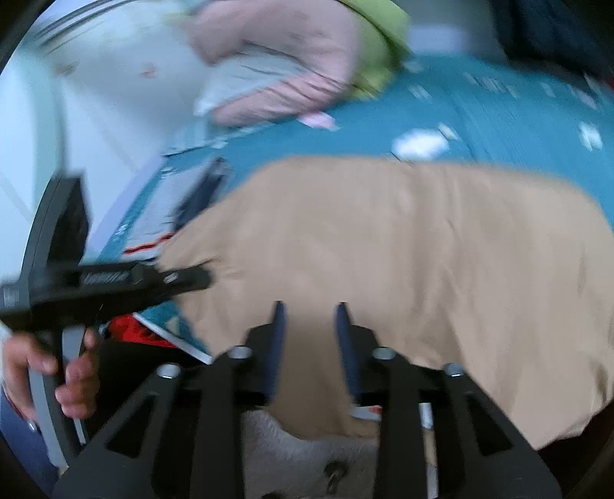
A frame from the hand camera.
Input: please estimate depth for pixel column 358, row 384
(A) 14 cm
(B) 7 cm
(C) 3 cm
Output: B
Input: which one is more distant pixel column 161, row 210 or pixel column 376, row 315
(A) pixel column 161, row 210
(B) pixel column 376, row 315
Output: A
Input: In this image, is pixel column 420, row 349 over 30 cm away from the camera?
(A) No
(B) Yes
Output: A
Input: Tell me how far into the scene pixel column 162, row 335 sits, measured from the camera.
(A) 16 cm
(B) 9 cm
(C) 56 cm
(D) 30 cm
Output: D
Input: Say the depth of pixel column 467, row 159.
(A) 97 cm
(B) 51 cm
(C) 184 cm
(D) 27 cm
Output: D
Input: Say the depth of pixel column 275, row 78.
(A) 49 cm
(B) 27 cm
Output: A
Input: I'm wondering how far pixel column 467, row 159 is from pixel column 275, row 78.
(A) 49 cm
(B) 34 cm
Output: A
